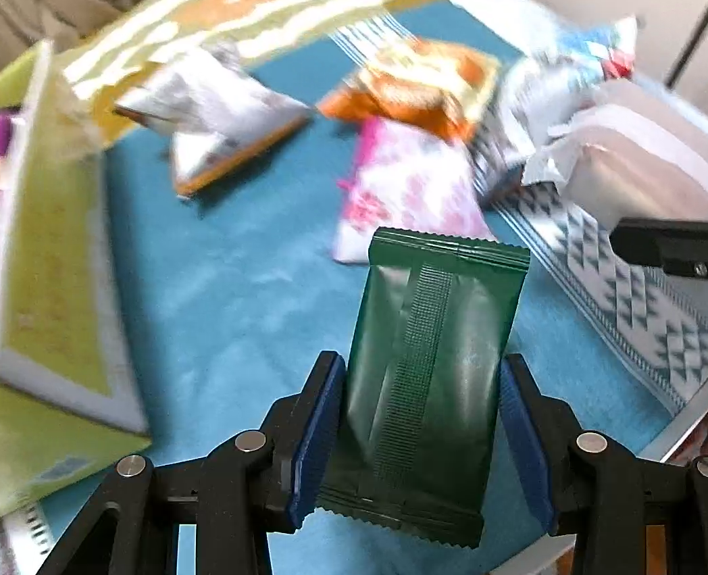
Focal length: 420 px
Check which of the spot at pixel (522, 142) and the spot at pixel (465, 71) is farther from the camera.
Answer: the spot at pixel (465, 71)
What's the distance between the spot at pixel (546, 425) and the spot at pixel (484, 23)?
Answer: 44.4 centimeters
Along the viewing direction, how far away is the spot at pixel (546, 425)?
Answer: 8.0 centimeters
